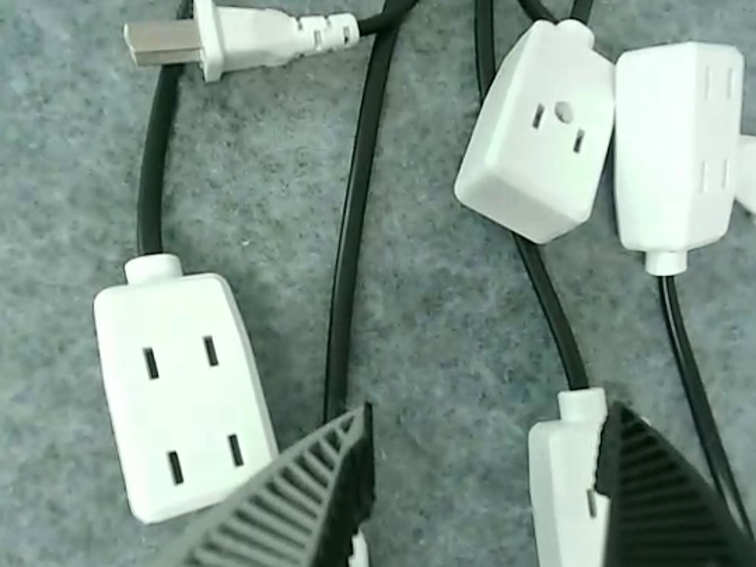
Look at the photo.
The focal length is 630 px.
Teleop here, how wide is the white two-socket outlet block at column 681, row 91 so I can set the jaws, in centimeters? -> 3.2 centimeters
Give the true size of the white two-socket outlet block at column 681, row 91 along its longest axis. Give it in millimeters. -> 57 millimeters
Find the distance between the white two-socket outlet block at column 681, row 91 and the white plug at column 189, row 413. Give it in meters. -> 0.135 meters
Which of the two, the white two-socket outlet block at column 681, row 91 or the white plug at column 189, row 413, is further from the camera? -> The white two-socket outlet block
